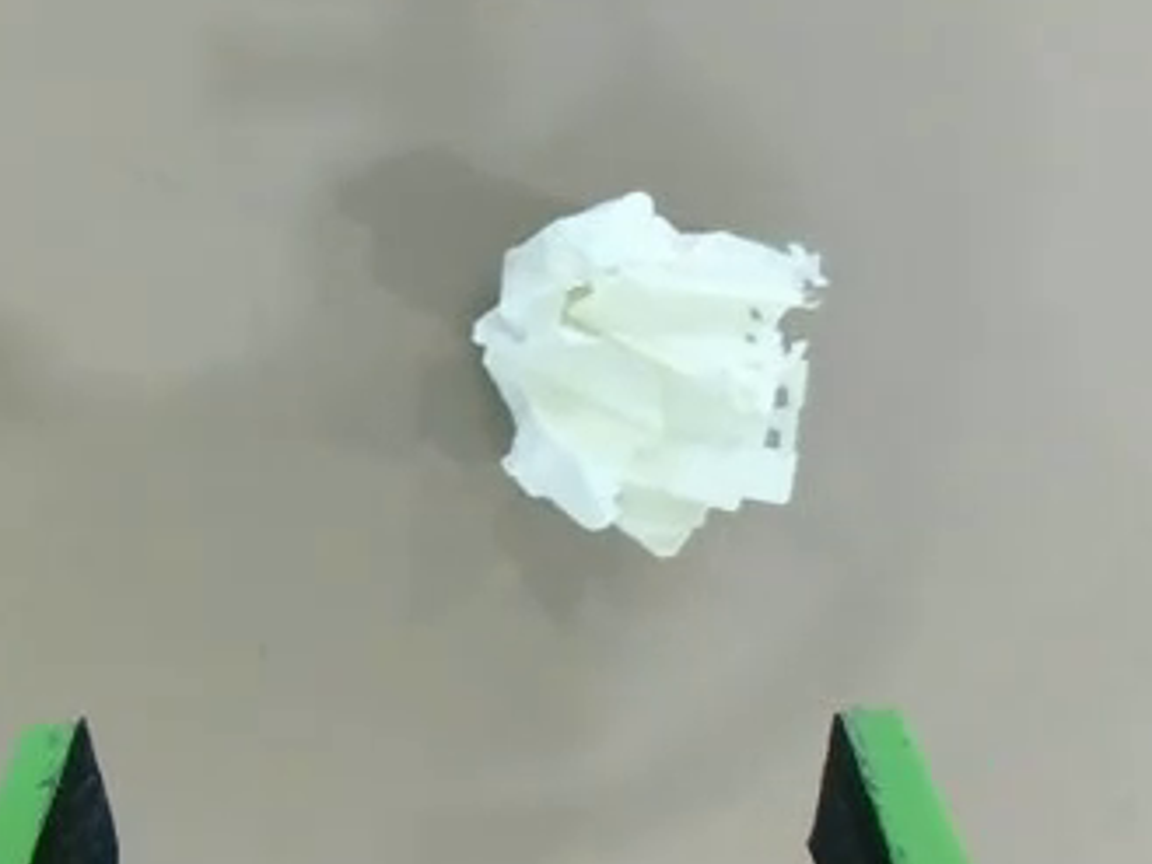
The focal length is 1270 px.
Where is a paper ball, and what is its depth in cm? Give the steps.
Pixel: (649, 365)
Opposite edges: (479, 318), (795, 423)
Span in pixels = √((795 - 479)² + (423 - 318)²) = 333 px
True span ≈ 6.6 cm
Distance from the camera = focal length × true span / span in pixels = 1270 × 6.6 / 333 = 25.2 cm
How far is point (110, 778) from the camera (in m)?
0.278
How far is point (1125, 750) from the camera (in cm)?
29.9
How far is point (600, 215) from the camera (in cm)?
23.0
